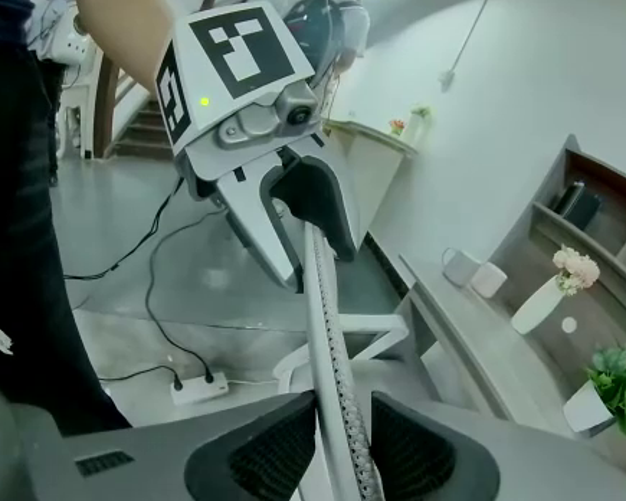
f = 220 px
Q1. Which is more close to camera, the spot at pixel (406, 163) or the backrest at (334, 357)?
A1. backrest at (334, 357)

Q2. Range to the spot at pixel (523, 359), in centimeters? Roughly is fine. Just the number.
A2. 35

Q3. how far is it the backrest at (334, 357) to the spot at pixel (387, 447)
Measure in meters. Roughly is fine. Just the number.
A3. 0.05

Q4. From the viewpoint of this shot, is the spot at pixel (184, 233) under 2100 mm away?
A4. Yes.

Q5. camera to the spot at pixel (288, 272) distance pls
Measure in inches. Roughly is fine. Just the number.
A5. 6

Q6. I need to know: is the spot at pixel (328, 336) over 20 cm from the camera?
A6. No.

